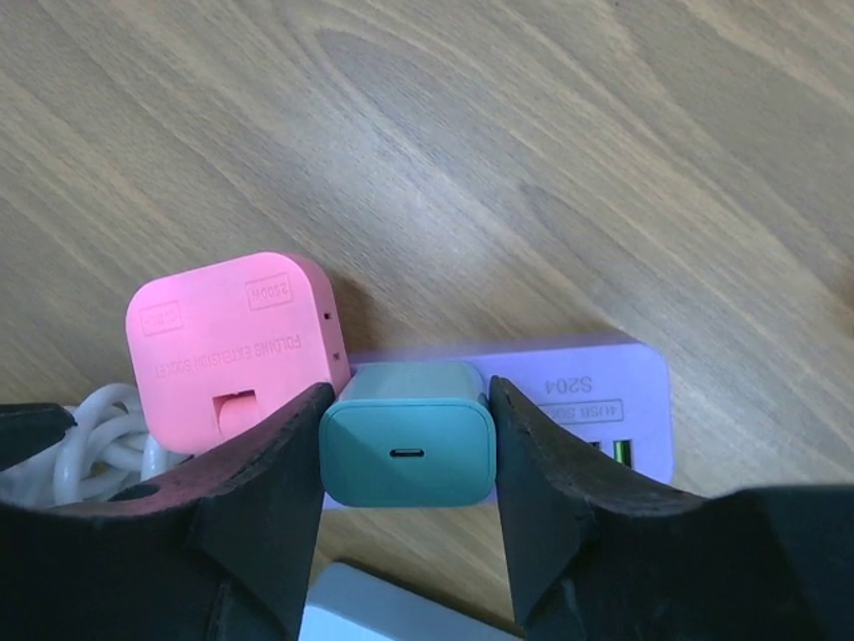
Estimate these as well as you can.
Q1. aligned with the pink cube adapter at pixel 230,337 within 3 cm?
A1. Nope.

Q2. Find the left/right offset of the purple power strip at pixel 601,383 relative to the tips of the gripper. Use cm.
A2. Right: 6 cm.

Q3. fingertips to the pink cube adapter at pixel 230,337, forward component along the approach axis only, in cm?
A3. 2 cm.

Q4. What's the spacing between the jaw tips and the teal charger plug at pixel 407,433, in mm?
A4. 30 mm.

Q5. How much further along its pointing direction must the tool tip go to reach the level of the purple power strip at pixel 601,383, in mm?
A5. 8 mm.

